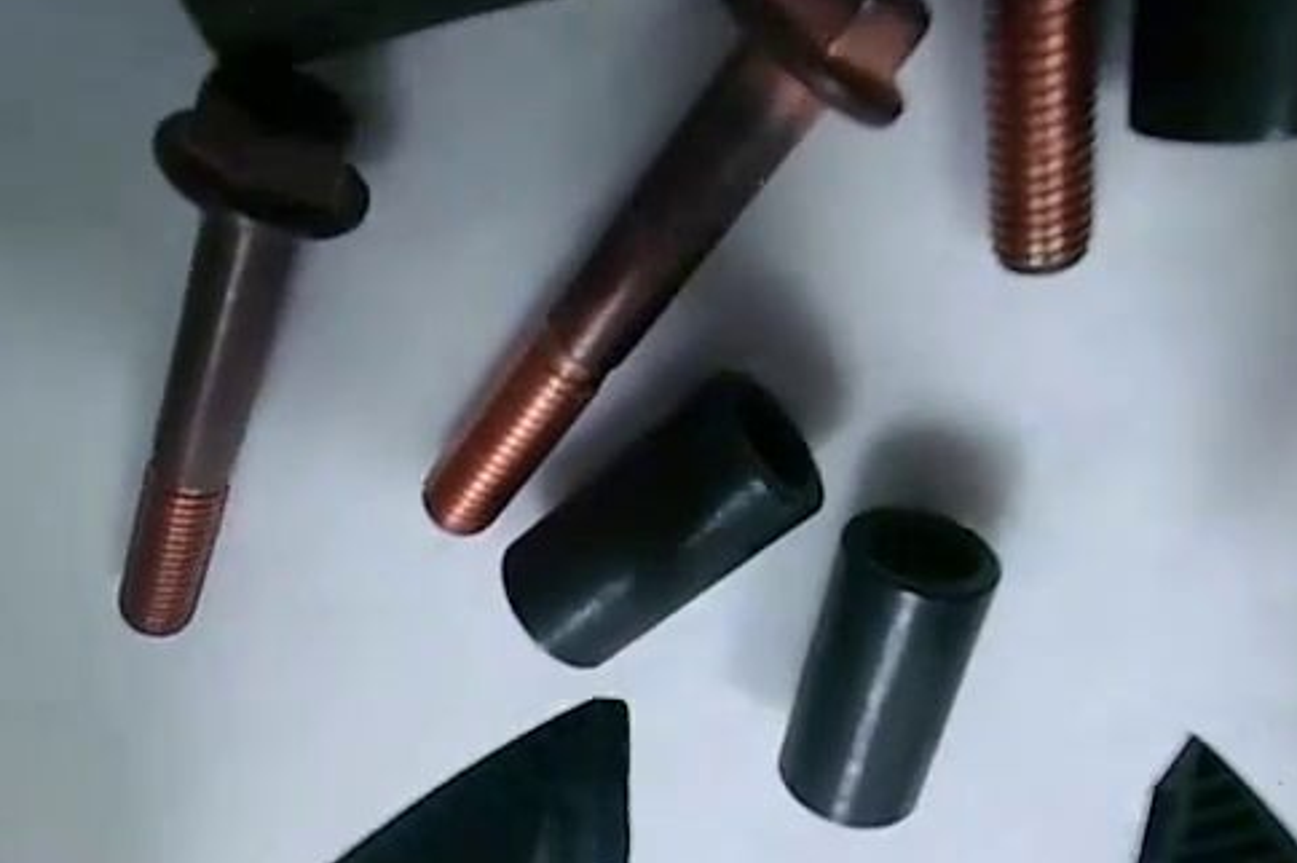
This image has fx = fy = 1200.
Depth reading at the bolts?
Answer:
about 5 in
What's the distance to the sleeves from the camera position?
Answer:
about 5 in
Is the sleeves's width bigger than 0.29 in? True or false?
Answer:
true
